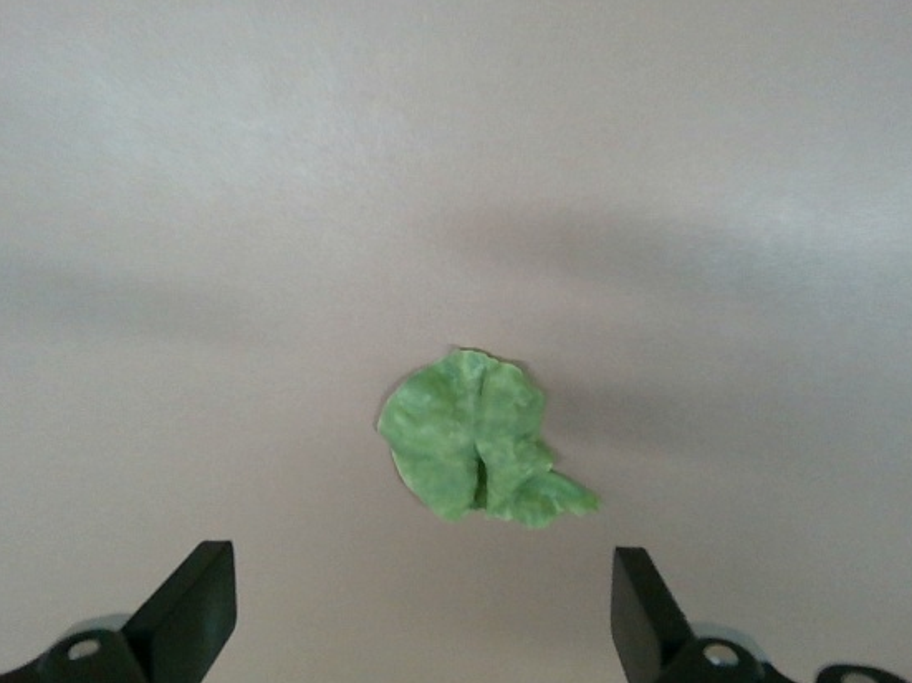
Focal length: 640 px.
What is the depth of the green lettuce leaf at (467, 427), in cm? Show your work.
Real size: about 10.9 cm
Edges: (435, 365), (516, 520)
Apparent size = sqrt((516 - 435)^2 + (520 - 365)^2) = 175 px
Distance from the camera = focal length * real size / apparent size = 640 * 10.9 / 175 = 39.9 cm
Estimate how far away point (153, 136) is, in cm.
34.6
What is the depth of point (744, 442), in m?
0.40
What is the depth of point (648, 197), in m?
0.36
